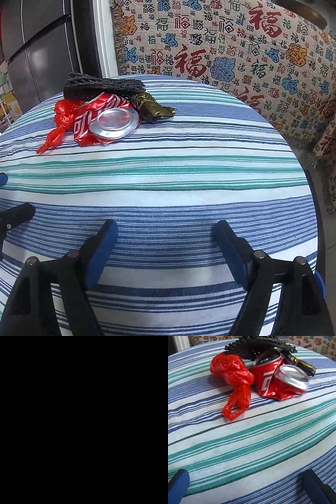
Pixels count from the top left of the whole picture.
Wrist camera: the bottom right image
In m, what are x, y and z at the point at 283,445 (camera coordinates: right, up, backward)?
(0.032, -0.025, -0.129)

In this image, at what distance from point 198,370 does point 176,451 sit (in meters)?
0.17

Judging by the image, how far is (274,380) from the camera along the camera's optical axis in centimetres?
17.0

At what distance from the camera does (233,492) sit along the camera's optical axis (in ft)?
0.32

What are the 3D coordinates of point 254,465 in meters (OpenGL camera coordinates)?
(0.003, -0.040, -0.113)

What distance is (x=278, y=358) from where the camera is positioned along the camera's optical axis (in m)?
0.16

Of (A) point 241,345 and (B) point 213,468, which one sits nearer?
(B) point 213,468

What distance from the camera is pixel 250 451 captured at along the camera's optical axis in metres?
0.12

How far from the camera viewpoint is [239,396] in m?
0.15

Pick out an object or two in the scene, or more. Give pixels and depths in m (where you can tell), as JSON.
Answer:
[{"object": "dark gold wrapper", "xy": [302, 364], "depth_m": 0.209}, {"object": "crushed red can", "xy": [279, 381], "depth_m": 0.170}, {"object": "round striped table", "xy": [246, 441], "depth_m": 0.130}, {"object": "knotted red plastic bag", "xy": [236, 381], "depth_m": 0.154}, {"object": "black mesh net", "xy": [259, 342]}]

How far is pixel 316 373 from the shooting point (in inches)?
9.51

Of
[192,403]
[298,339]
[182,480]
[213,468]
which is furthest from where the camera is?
[298,339]

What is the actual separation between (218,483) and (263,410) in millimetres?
97

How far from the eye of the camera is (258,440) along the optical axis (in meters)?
0.13

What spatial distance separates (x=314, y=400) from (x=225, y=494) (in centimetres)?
16.8

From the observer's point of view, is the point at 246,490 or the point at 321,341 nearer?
the point at 246,490

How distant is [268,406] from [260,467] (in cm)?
7.9

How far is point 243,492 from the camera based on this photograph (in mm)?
97
